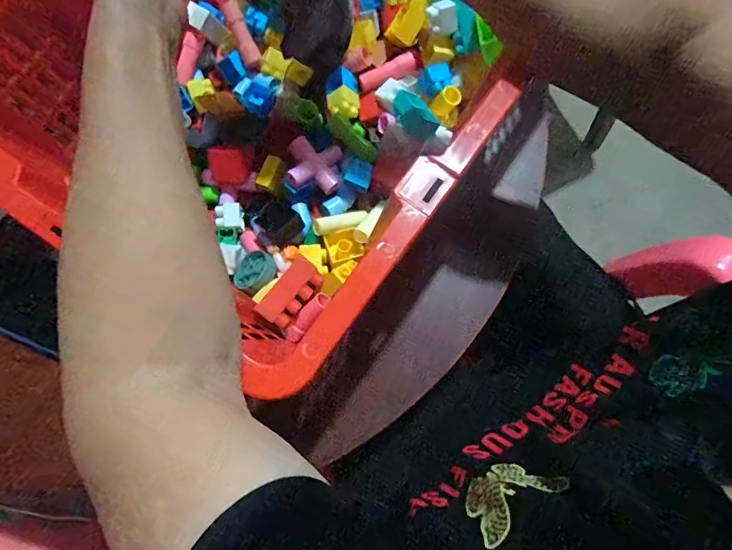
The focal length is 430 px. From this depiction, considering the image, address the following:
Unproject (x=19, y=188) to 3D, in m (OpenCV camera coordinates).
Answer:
(-0.216, -0.054, 0.271)

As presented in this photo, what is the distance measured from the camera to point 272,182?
0.403m

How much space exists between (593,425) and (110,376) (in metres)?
0.248

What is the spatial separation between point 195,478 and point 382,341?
0.259m

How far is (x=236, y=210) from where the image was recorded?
0.409 meters

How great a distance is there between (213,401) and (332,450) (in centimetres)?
19.9

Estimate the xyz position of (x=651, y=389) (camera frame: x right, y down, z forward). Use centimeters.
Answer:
(15.5, 6.2, 23.5)

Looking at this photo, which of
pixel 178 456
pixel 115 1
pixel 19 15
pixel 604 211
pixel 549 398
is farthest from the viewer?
pixel 604 211

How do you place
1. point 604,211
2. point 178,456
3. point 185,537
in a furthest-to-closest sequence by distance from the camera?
1. point 604,211
2. point 178,456
3. point 185,537

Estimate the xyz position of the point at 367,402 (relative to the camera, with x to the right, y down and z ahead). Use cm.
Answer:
(0.1, 11.4, 38.9)

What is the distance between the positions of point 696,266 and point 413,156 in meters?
0.281

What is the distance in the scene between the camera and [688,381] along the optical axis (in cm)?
22.4

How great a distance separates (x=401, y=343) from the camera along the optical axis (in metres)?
0.406

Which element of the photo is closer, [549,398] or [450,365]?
[549,398]

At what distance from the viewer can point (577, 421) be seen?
25.7 cm

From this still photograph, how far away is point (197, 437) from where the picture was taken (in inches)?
6.83

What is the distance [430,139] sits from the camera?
0.402 meters

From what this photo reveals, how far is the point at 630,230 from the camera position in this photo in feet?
3.169

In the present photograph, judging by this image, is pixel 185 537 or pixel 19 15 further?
pixel 19 15

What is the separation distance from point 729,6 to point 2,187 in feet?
1.413

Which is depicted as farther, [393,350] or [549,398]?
[393,350]

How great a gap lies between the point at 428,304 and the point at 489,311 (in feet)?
0.193

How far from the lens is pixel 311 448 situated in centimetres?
36.0
